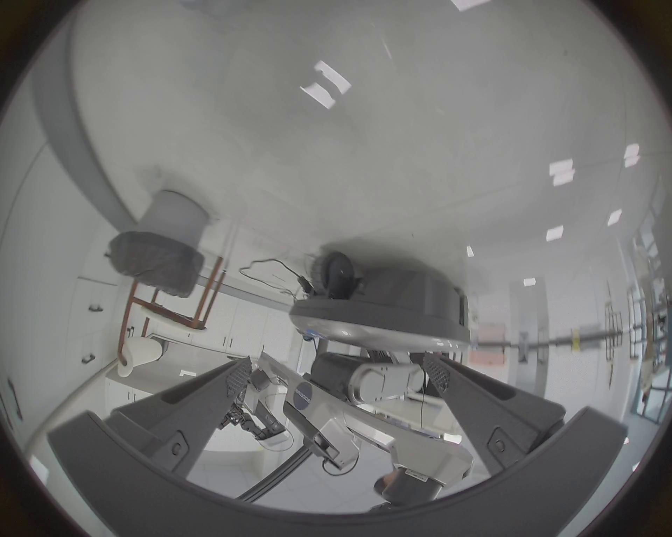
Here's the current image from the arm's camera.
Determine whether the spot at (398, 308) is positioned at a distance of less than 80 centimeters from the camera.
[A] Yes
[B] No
A

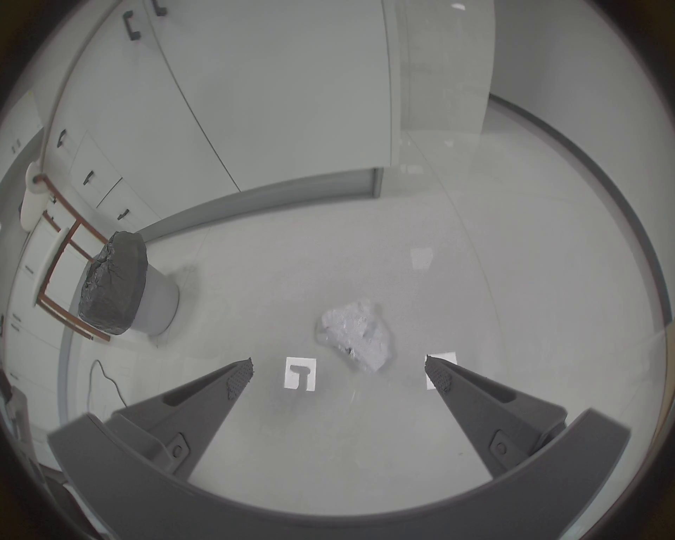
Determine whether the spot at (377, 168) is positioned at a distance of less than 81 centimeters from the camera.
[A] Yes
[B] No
A

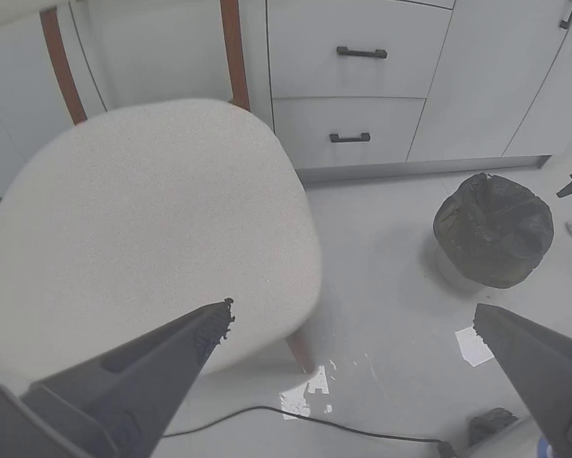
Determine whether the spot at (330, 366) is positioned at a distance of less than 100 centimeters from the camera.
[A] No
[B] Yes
B

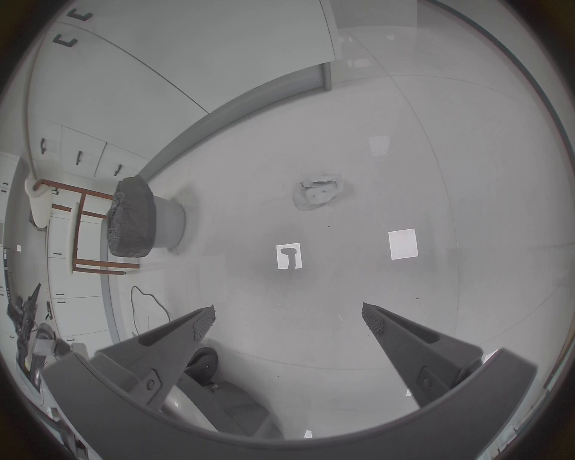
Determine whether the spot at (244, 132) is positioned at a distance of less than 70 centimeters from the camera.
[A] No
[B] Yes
B

